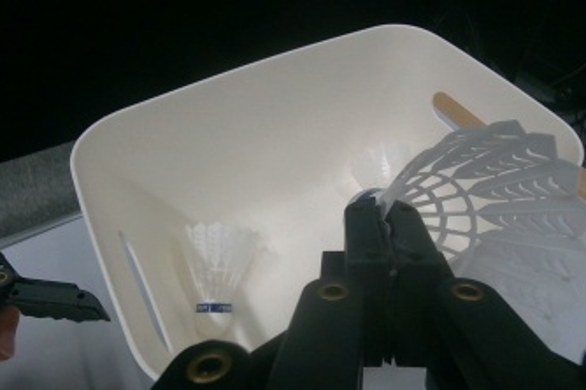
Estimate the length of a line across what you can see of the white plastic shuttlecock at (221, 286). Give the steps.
Actual size ~ 7.9 cm
Endpoints: (221, 225), (221, 332)
Size in pixels = 332 - 225 = 107 px
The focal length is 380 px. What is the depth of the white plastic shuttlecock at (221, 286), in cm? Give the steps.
Distance from the camera = focal length * actual size / size in pixels = 380 * 7.9 / 107 = 28.1 cm
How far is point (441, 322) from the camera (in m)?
0.069
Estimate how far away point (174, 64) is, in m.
1.154
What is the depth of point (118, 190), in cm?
24.1
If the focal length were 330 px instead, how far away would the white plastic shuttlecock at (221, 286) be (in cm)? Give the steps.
Distance from the camera = focal length * actual size / size in pixels = 330 * 7.9 / 107 = 24.4 cm
